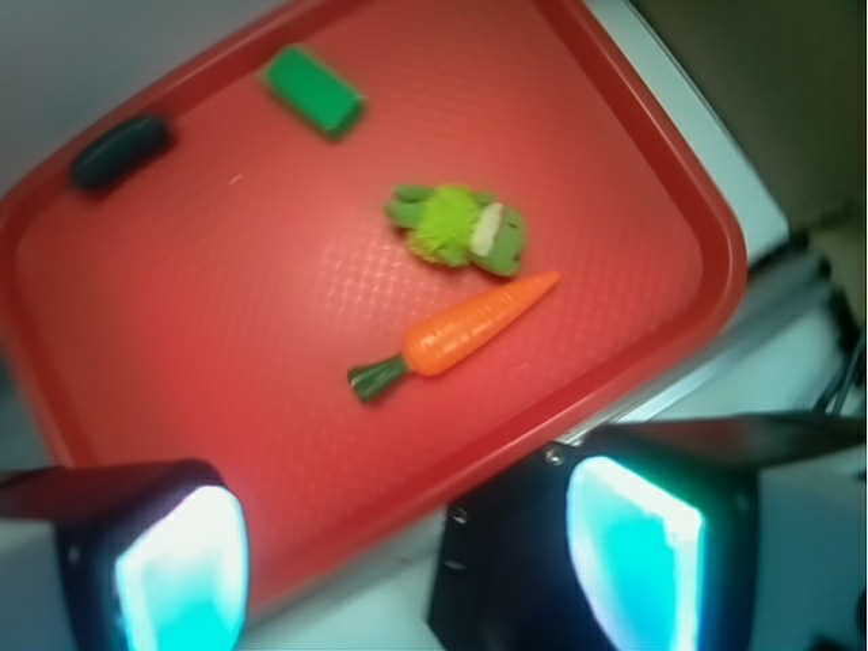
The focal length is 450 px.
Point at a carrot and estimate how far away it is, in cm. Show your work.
Location: (474, 327)
Edge pixels: (354, 394), (556, 272)
Size in pixels = √((556 - 354)² + (394 - 272)²) = 236 px
True size ≈ 12.7 cm
Depth = focal length × true size / size in pixels = 450 × 12.7 / 236 = 24.2 cm
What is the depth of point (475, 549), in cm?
23.3
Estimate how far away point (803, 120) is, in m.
0.21
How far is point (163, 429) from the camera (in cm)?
26.1
